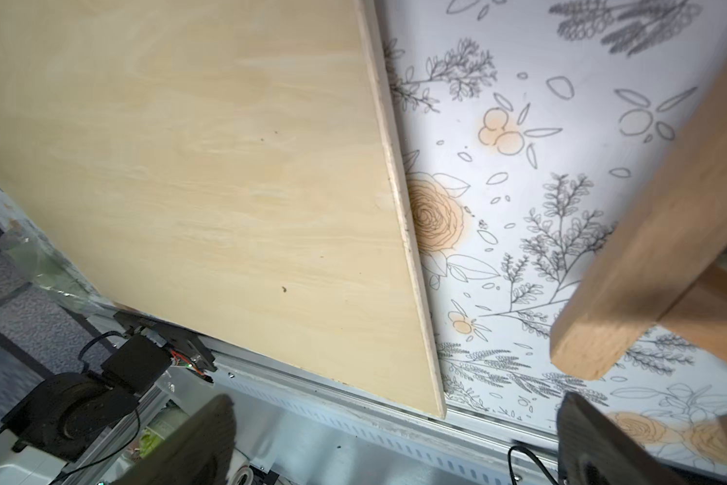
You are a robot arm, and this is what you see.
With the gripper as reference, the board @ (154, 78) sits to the left.
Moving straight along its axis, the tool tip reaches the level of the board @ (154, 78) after 10.2 cm.
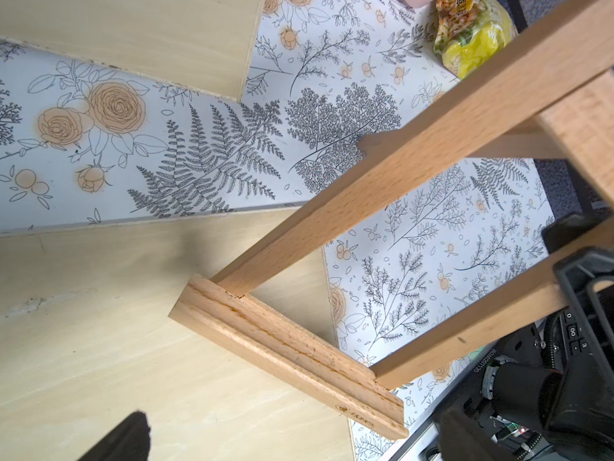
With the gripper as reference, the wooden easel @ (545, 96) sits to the right.
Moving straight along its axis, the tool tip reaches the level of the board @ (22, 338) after 9.0 cm.
